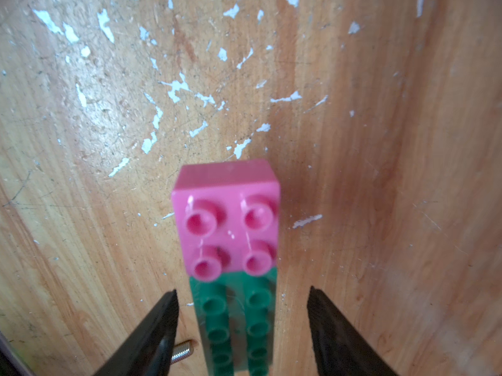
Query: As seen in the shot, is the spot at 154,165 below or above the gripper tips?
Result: above
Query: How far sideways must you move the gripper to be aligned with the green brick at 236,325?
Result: left by 0.3 centimeters
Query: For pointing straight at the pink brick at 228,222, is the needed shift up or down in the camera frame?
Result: up
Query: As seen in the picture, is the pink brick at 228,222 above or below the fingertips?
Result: above
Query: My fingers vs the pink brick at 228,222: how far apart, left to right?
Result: left by 0.5 centimeters
